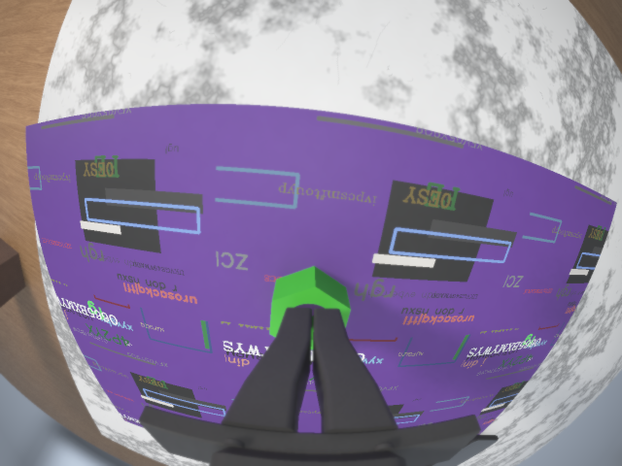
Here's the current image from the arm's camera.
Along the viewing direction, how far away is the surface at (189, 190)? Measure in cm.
10.4 cm
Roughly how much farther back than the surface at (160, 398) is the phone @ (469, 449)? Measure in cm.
4.5 cm
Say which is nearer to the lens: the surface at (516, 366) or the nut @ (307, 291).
the nut @ (307, 291)
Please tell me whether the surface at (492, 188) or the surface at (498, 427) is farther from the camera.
the surface at (498, 427)
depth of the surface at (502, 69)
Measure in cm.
8.3 cm
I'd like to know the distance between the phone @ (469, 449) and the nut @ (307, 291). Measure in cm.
32.6 cm
